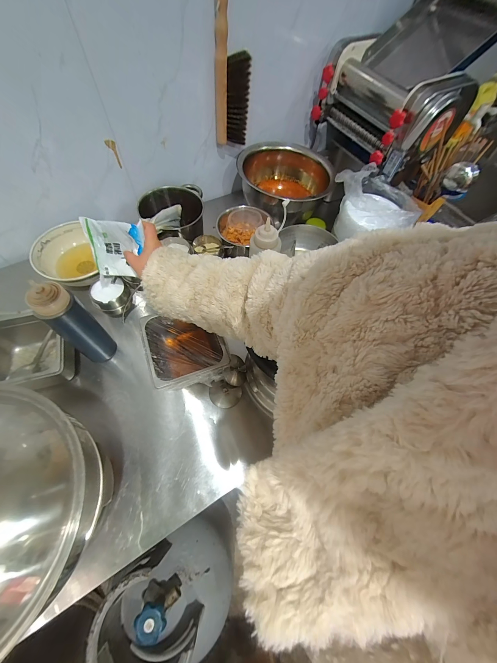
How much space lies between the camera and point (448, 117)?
2.055ft

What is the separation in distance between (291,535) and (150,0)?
0.946m

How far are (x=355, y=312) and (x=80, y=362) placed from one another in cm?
62.5

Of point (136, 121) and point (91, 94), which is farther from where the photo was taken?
point (136, 121)

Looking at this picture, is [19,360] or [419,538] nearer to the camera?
[419,538]

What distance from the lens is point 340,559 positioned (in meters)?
0.119

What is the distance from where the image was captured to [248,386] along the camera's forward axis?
58.4 centimetres

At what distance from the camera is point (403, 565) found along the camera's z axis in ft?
0.351

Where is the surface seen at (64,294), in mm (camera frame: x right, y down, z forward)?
(-322, -65, 439)

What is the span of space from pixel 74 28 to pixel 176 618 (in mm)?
1232

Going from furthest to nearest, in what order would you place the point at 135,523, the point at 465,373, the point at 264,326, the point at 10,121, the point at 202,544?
the point at 202,544 → the point at 10,121 → the point at 135,523 → the point at 264,326 → the point at 465,373

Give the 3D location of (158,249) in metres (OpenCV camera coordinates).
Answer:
(-0.160, -0.146, 0.448)

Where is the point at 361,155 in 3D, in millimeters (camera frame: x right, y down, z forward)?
(379, -587, 838)

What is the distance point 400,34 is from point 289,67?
0.305 meters

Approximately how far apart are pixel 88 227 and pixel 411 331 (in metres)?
0.585

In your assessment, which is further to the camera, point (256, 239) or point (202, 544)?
point (202, 544)

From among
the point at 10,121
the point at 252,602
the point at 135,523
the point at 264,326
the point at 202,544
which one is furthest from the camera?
the point at 202,544

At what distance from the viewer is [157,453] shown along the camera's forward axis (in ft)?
1.679

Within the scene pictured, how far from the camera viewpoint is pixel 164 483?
0.487 metres

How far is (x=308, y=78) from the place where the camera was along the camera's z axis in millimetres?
753

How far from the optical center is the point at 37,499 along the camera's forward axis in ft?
1.085

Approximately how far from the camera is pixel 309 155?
0.814 meters

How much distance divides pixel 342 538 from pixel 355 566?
0.011 metres
